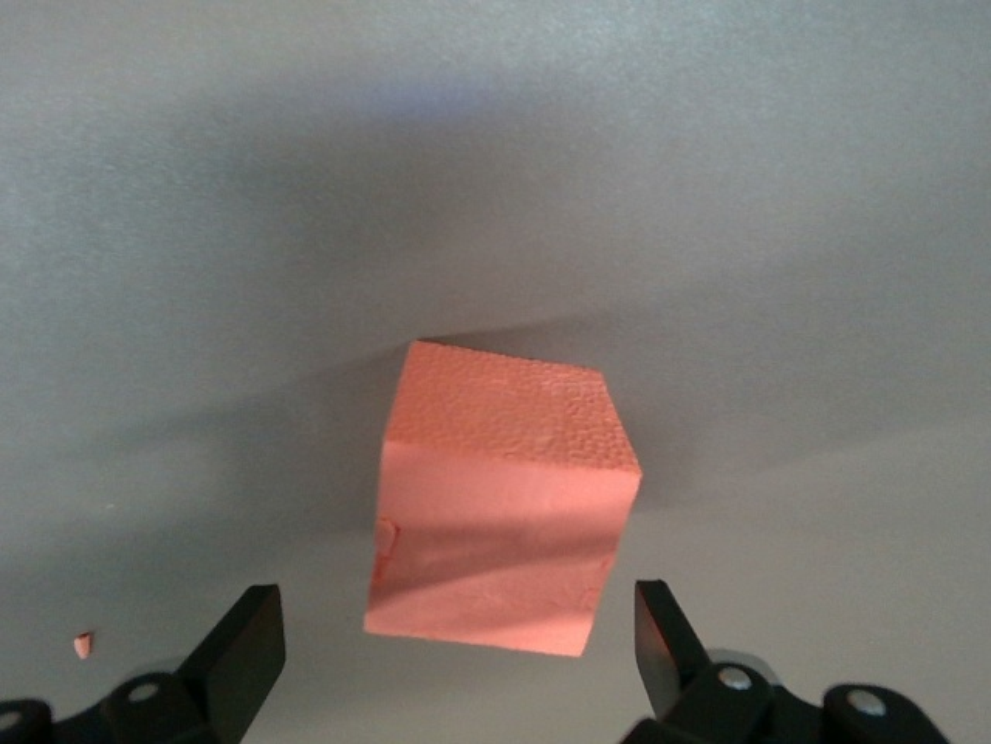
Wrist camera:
Q: in the end effector's frame, how should the end effector translate to align with the orange block at (x=511, y=473) in cm?
right: 1.4 cm, then up: 3.9 cm
